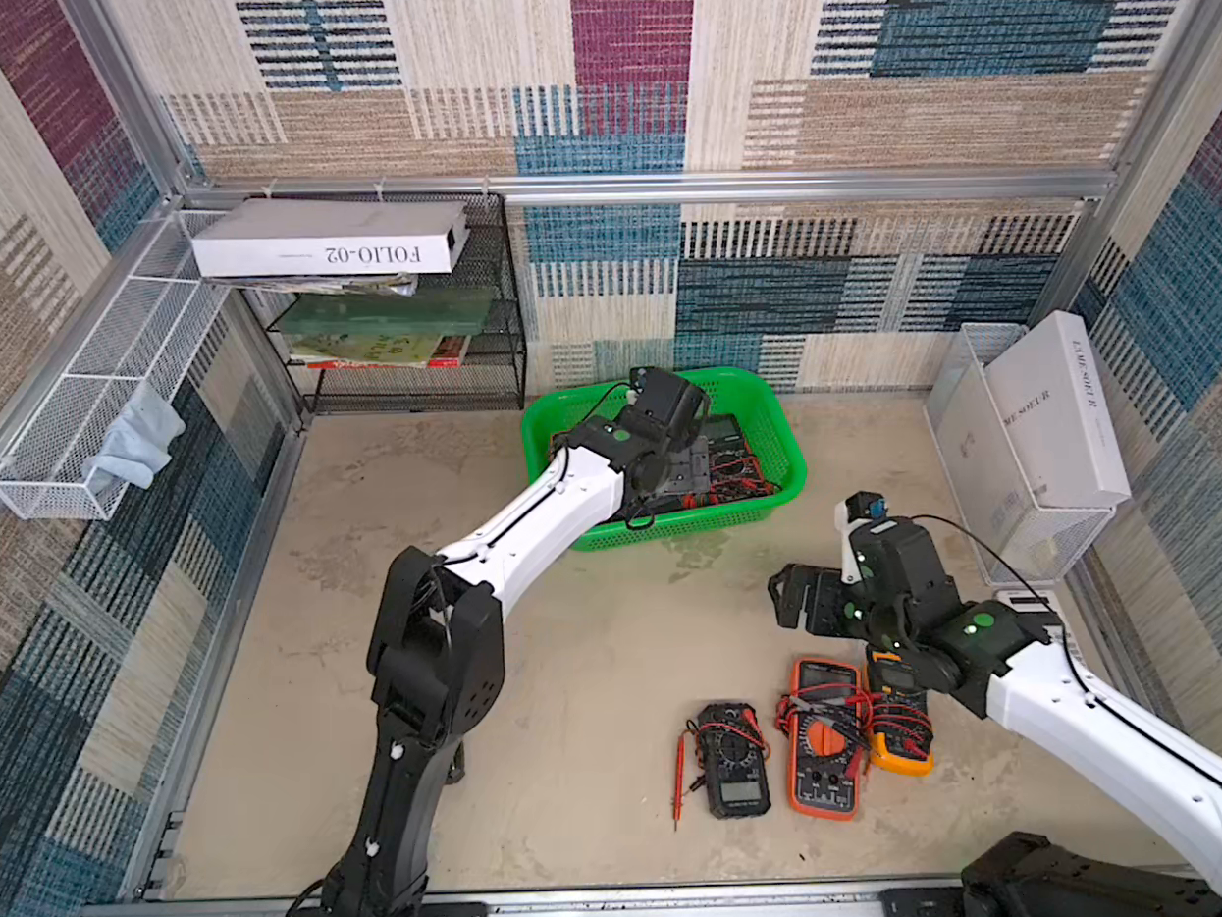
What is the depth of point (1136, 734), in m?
0.488
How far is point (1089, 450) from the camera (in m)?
0.871
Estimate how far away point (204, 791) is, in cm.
85.3
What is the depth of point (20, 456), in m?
0.666
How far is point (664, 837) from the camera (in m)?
0.824
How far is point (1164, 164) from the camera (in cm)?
90.6
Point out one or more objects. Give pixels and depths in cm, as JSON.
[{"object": "white folio box", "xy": [243, 232], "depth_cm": 84.9}, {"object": "black wire shelf", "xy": [370, 303], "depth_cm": 101.5}, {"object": "black clamp multimeter", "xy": [731, 735], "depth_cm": 83.9}, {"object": "yellow multimeter", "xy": [901, 727], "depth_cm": 84.2}, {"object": "green book on shelf", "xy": [320, 317], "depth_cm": 98.3}, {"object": "white box", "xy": [1050, 384], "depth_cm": 96.2}]
